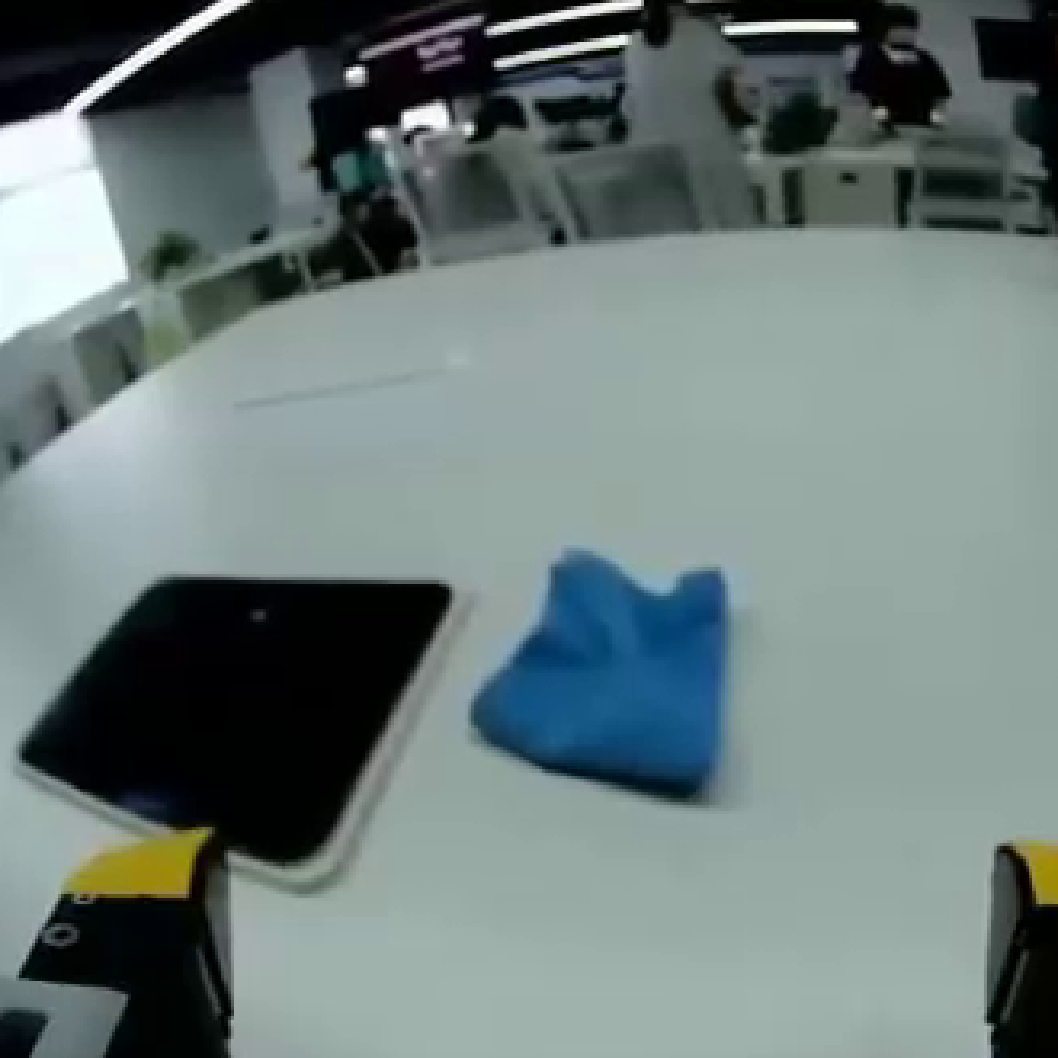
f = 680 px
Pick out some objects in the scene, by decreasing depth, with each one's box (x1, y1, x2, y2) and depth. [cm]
1. green potted plant: [138, 231, 205, 285]; 359.5 cm
2. green potted plant: [763, 90, 834, 154]; 276.3 cm
3. office chair: [907, 131, 1023, 231]; 238.1 cm
4. office chair: [394, 144, 551, 263]; 204.9 cm
5. office chair: [555, 144, 705, 240]; 164.7 cm
6. black tablet: [22, 577, 452, 878]; 26.4 cm
7. blue cloth: [471, 551, 728, 798]; 23.7 cm

